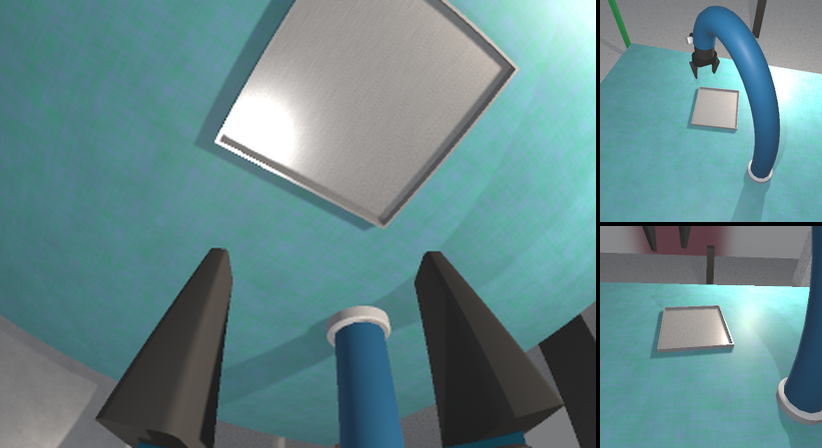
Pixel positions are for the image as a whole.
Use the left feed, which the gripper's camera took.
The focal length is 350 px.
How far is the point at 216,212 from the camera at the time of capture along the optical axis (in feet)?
1.21

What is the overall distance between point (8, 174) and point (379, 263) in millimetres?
481

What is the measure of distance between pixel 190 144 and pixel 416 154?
21.7 cm

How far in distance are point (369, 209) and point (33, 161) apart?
1.279ft

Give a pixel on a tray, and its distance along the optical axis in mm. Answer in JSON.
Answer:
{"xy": [365, 84], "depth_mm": 279}

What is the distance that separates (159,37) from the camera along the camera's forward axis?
0.26 m

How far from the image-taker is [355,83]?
0.915ft

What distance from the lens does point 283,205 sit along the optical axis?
1.189 ft

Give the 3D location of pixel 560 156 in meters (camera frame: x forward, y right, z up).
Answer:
(0.316, 0.297, 0.071)

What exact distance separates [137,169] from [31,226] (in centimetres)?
21.9

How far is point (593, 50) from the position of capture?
238 millimetres

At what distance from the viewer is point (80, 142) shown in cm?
31.7

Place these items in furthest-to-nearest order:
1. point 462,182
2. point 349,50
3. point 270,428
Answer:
point 270,428, point 462,182, point 349,50

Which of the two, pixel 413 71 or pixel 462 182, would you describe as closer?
pixel 413 71

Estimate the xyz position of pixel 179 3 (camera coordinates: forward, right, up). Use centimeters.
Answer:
(23.8, -10.0, 17.8)

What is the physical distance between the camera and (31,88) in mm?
276

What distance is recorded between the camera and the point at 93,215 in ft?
1.24
